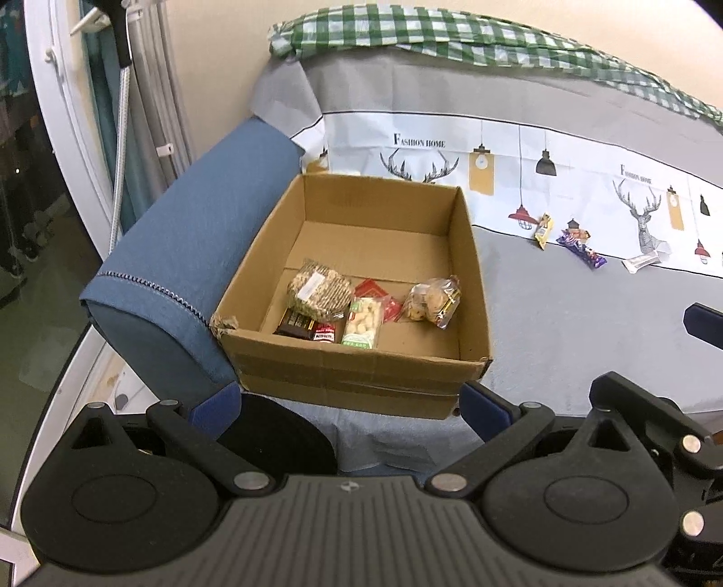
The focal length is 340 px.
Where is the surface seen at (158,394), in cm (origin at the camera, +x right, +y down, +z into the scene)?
(-29.2, 14.1, 43.2)

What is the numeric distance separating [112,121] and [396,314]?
89.9 centimetres

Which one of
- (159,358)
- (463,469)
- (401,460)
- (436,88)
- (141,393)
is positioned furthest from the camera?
(141,393)

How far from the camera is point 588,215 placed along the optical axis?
25.47 inches

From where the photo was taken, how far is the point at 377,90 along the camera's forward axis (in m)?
0.678

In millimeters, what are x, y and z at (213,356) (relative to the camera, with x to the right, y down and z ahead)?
(-155, 62, 349)

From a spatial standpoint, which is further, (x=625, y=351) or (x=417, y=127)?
(x=417, y=127)

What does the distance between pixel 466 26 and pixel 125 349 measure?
3.057 ft

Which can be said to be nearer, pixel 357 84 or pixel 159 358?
pixel 159 358

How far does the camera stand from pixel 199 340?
33.0 cm

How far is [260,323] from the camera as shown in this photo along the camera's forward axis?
444 millimetres

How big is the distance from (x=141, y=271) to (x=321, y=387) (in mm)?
245

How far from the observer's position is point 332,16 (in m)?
0.580

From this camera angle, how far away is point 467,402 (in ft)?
0.423

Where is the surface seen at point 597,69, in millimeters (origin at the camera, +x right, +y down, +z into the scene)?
(640, -607, 537)

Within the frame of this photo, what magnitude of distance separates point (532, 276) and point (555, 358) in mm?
181

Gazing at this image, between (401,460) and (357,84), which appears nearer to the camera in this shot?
(401,460)

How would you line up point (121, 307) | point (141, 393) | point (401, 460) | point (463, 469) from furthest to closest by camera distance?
point (141, 393), point (401, 460), point (121, 307), point (463, 469)

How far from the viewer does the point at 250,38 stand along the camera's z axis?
72.7 centimetres

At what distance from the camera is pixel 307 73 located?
658mm

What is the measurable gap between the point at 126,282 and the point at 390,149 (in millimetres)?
639

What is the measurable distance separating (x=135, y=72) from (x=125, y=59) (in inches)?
2.28

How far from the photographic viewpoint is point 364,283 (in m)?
0.503
